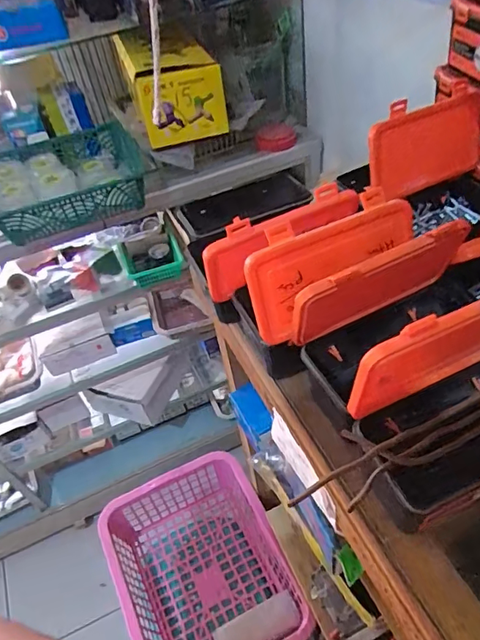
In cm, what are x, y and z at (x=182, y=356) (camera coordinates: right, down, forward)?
(-18.1, 12.5, 150.0)

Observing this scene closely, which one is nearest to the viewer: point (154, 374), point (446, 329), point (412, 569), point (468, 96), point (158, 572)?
point (446, 329)

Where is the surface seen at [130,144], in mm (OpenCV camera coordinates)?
(-208, -333, 955)

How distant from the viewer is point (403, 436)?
0.955ft

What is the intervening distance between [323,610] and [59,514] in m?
1.07

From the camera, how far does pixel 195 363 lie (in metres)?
1.52

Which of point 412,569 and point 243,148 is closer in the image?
point 412,569

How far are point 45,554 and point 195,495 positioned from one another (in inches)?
28.89

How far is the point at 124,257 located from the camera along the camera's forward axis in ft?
3.98

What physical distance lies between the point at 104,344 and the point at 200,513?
0.51 metres

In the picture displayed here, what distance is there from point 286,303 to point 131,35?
2.574 ft

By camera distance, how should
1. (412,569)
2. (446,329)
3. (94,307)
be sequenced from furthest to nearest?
(94,307), (412,569), (446,329)

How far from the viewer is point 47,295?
1.10 meters

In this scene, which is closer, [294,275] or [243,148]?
[294,275]

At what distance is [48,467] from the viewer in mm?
1598

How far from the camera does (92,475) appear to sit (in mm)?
1609

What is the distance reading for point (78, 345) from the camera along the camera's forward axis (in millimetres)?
1233

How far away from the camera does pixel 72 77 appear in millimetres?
1089

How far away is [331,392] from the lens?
38.8 cm

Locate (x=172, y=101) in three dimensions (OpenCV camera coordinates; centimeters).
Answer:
(-11.7, -38.7, 88.6)

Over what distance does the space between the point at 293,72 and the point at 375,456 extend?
106.2 cm

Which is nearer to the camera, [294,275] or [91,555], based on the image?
[294,275]

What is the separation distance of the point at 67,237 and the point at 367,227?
727mm
